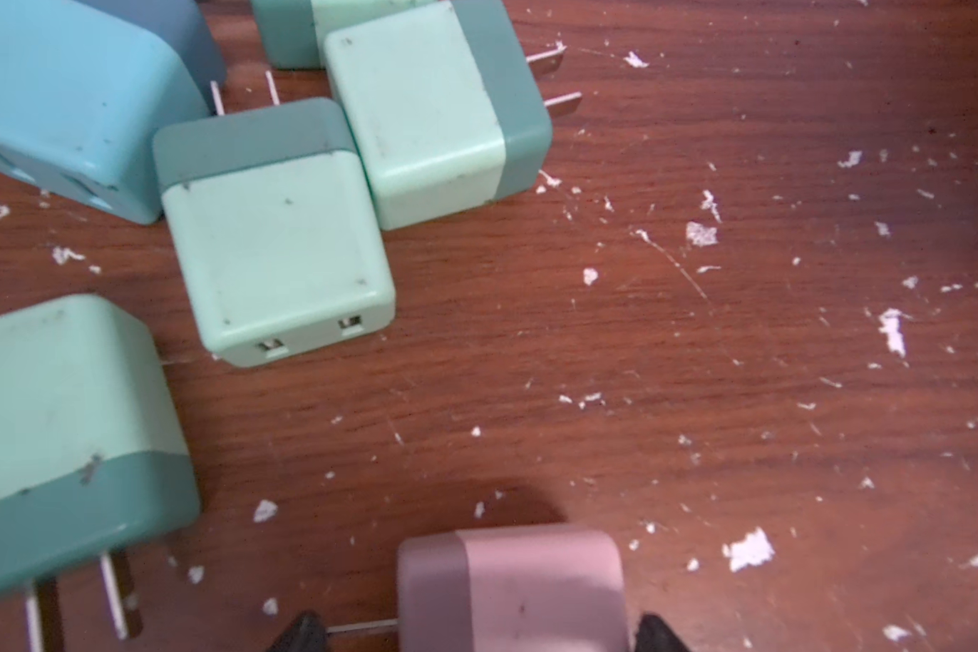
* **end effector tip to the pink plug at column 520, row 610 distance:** 1.4 cm
